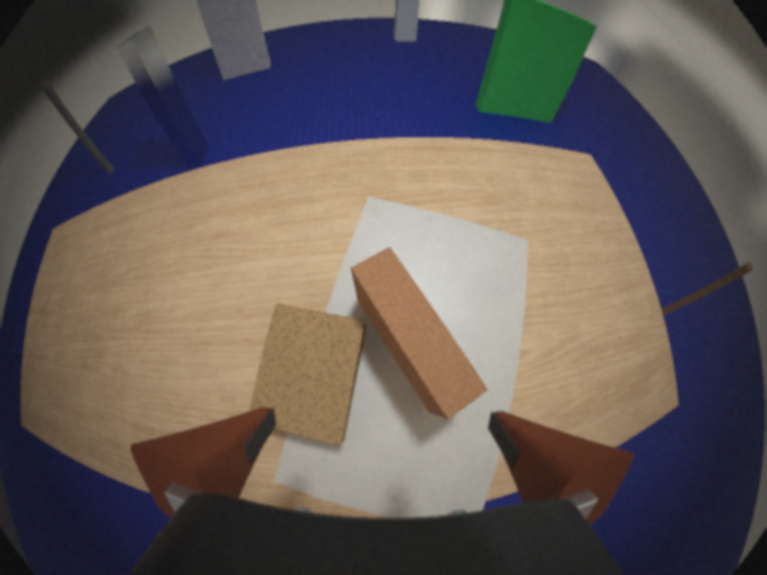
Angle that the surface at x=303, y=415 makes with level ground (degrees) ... 0
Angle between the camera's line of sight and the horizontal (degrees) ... 69
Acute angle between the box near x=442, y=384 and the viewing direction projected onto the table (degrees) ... 35
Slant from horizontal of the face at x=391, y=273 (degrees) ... 0
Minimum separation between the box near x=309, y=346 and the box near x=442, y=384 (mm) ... 9
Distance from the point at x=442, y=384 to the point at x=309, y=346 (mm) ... 155
